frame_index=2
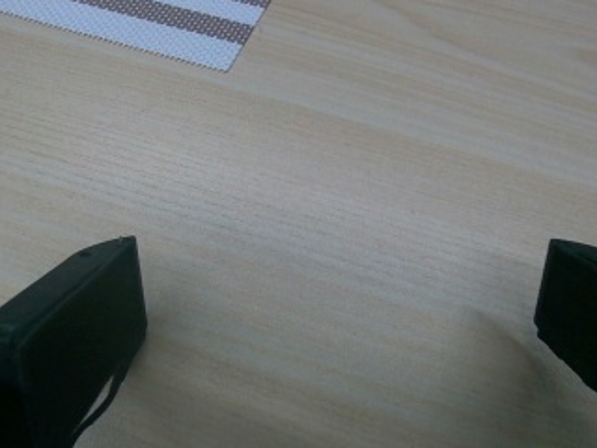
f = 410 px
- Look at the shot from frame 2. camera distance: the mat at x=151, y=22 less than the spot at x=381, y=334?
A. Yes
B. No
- B
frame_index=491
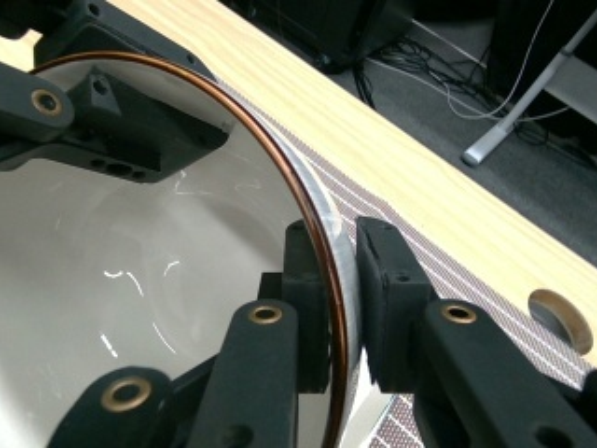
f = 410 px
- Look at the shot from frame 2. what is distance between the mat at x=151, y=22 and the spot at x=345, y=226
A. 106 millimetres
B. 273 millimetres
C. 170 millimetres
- A
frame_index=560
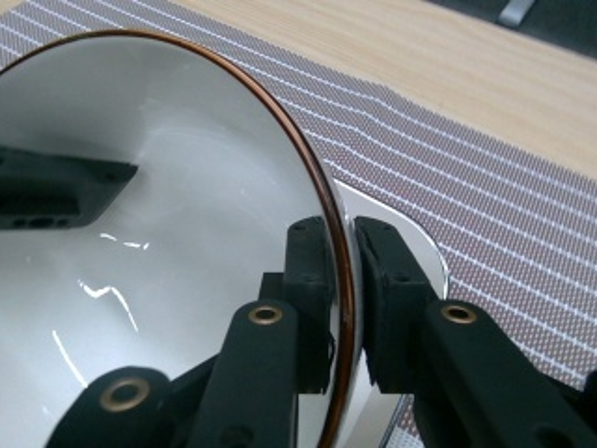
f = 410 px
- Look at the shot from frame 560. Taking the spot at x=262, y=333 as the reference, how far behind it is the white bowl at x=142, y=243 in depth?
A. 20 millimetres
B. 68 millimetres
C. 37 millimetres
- B
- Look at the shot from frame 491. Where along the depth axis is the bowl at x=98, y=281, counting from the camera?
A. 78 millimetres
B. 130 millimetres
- B
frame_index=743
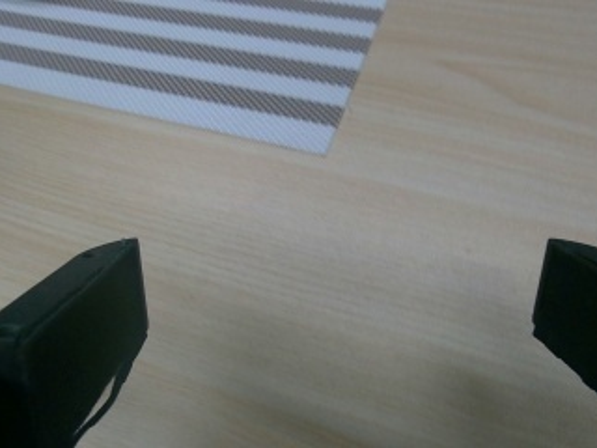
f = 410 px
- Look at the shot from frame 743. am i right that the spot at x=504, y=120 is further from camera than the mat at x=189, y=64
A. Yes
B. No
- B
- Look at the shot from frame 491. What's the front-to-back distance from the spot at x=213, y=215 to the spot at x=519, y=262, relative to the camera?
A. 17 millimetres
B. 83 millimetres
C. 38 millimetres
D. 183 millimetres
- D
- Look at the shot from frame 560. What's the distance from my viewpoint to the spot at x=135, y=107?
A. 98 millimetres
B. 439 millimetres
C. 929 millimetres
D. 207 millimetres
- A
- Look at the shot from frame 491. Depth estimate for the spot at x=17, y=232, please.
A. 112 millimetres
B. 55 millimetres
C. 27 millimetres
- A
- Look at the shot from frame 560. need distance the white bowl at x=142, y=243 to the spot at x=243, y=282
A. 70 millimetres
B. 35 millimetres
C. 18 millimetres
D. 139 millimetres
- B
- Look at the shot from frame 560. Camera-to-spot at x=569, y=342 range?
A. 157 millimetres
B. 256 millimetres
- A
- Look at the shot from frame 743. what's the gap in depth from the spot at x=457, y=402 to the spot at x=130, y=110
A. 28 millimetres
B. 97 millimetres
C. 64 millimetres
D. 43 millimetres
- C
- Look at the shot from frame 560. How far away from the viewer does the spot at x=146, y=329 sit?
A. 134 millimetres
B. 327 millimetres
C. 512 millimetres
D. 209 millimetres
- A
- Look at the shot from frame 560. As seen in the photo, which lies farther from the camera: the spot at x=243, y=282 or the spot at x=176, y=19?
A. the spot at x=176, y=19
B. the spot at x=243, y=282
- A
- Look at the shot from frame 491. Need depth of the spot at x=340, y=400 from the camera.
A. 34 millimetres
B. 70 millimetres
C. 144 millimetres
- B
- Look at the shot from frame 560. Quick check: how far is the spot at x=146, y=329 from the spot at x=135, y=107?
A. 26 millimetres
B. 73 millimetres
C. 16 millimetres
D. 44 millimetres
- B
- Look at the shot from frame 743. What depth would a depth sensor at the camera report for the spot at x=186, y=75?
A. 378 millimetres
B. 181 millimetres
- B
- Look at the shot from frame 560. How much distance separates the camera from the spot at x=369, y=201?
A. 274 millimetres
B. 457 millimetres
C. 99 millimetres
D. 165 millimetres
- D
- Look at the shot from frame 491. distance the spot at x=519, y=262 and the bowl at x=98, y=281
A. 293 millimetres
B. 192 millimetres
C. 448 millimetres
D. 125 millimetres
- A
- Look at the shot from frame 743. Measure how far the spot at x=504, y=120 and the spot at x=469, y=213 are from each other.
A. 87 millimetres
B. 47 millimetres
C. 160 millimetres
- B
